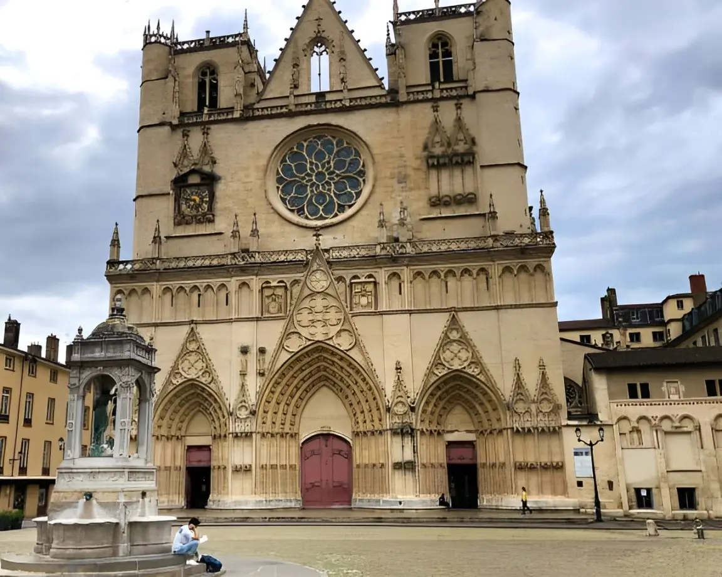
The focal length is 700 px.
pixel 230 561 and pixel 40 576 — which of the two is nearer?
pixel 40 576

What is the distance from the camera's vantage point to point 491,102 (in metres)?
34.2

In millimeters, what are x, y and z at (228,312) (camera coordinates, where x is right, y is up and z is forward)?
(-6222, -1103, 32656)

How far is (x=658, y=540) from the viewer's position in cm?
1780

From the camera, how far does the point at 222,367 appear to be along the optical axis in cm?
3192

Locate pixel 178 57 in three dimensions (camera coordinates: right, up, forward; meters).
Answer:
(-10.13, 12.85, 38.72)

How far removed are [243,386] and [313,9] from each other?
20796mm

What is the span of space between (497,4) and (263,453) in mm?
25055

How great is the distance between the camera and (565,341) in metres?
35.0

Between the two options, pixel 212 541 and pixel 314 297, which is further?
pixel 314 297

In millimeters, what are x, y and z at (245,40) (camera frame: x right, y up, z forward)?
(-6420, 13762, 38625)

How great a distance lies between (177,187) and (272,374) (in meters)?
11.4

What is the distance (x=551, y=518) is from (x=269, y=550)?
12908mm

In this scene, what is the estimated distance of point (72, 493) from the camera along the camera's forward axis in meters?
13.0

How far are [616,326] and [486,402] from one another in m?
34.0

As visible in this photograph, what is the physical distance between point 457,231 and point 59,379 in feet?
80.7

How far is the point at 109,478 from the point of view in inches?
523

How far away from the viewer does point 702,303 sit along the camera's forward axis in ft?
148

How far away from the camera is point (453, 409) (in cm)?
3123

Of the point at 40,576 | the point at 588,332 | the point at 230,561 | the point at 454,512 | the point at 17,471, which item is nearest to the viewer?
the point at 40,576

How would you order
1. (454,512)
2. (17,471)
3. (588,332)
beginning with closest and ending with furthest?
(454,512)
(17,471)
(588,332)

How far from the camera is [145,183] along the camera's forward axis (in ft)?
118

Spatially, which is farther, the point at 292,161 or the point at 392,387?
the point at 292,161
